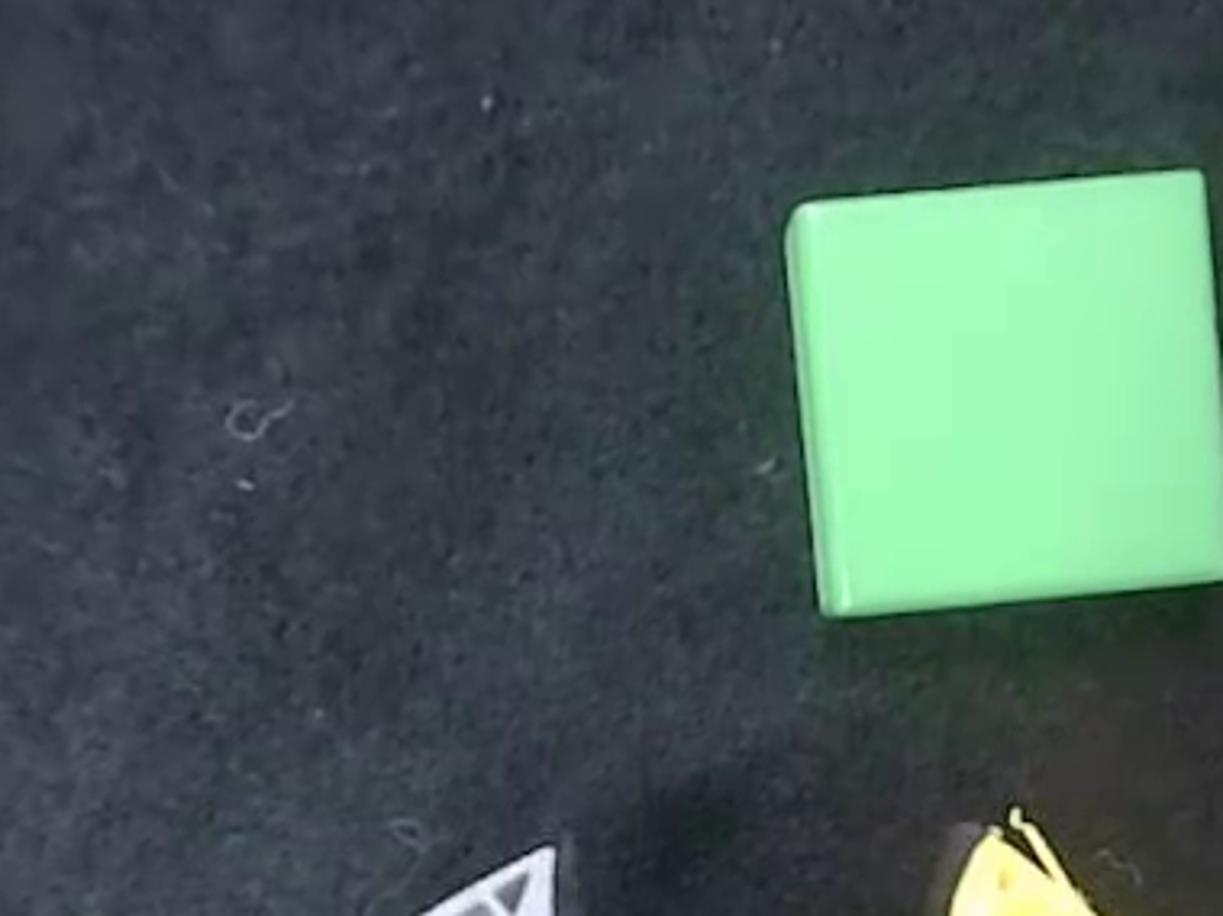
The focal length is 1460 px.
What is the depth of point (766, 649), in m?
0.134
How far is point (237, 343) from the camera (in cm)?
13.1
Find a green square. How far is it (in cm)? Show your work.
Pixel: (1005, 385)
Edge pixels: (797, 412), (1221, 376)
Size in pixels = sqrt((1221 - 797)^2 + (412 - 376)^2) = 426 px
Physical size ≈ 3.6 cm
Distance from the camera = focal length * physical size / size in pixels = 1460 * 3.6 / 426 = 12.3 cm
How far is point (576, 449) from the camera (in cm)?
13.3
